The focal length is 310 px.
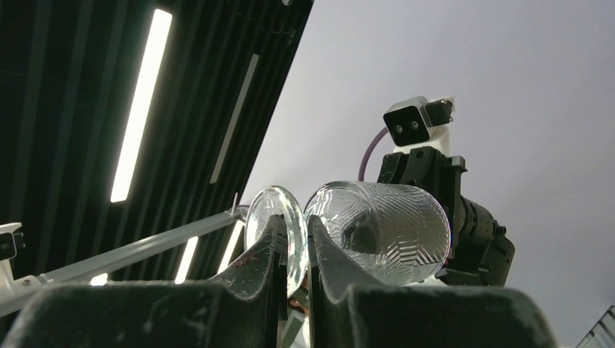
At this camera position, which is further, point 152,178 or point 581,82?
point 152,178

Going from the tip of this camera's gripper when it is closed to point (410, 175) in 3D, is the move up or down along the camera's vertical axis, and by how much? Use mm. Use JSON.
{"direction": "up", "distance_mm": 21}

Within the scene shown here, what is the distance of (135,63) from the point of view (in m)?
1.842

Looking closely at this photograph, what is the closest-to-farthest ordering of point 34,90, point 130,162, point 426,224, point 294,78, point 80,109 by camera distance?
point 426,224, point 294,78, point 34,90, point 80,109, point 130,162

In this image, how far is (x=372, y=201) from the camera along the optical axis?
0.182 meters

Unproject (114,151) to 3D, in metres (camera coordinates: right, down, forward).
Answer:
(-1.243, -0.156, 2.005)

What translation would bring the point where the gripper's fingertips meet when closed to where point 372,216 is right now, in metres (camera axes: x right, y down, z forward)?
(0.040, 0.002, 0.028)

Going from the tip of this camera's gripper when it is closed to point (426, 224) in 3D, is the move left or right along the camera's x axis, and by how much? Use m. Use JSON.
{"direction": "right", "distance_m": 0.076}

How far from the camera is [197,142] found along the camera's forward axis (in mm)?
2408

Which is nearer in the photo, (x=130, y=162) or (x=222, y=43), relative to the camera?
(x=130, y=162)

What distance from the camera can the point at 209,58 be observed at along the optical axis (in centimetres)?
220.6

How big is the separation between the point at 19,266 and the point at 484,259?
263.2cm

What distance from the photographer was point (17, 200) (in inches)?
69.62

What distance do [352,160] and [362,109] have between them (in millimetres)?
138

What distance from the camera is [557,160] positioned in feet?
2.183

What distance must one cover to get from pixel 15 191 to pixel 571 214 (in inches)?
96.63

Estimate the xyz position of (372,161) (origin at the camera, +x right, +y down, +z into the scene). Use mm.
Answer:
(169, -38, 822)

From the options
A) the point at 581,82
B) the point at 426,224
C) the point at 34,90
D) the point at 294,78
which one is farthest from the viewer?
the point at 34,90

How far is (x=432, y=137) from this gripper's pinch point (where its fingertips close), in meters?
0.214

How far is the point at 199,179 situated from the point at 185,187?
159 mm

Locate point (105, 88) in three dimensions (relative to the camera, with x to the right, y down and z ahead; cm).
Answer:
(-116.5, -50.7, 178.8)

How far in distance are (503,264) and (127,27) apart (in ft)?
6.934

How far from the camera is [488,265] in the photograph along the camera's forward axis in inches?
13.37

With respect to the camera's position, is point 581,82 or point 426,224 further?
point 581,82

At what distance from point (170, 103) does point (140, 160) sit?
0.436m

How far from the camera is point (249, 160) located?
305.9cm

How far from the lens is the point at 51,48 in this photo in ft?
5.185
